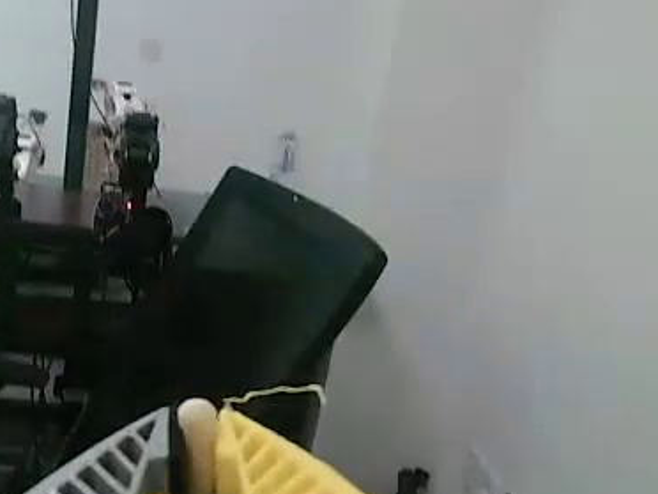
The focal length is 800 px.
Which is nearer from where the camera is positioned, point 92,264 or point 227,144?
point 92,264

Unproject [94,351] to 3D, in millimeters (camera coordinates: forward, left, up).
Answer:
(1104, 331, -147)

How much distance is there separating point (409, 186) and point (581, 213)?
398 millimetres

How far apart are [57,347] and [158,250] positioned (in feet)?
0.656

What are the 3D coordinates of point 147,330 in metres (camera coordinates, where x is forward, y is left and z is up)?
(0.950, 0.218, -0.100)

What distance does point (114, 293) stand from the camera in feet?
3.845

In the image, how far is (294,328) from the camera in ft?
2.132

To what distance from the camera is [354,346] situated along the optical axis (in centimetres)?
168.9

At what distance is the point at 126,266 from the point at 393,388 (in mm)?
756

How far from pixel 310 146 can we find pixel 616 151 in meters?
0.662

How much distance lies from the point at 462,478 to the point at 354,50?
2.846ft

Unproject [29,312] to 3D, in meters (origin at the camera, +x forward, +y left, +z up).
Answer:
(1.124, 0.434, -0.094)

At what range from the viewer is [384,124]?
63.82 inches

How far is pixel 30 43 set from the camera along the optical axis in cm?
160.8

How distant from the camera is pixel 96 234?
1.078m

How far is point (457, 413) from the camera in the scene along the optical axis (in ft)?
5.148

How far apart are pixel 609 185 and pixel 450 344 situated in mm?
516

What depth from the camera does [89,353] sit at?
110.1 cm

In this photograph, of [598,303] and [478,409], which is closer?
[598,303]

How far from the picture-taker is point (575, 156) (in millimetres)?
1336
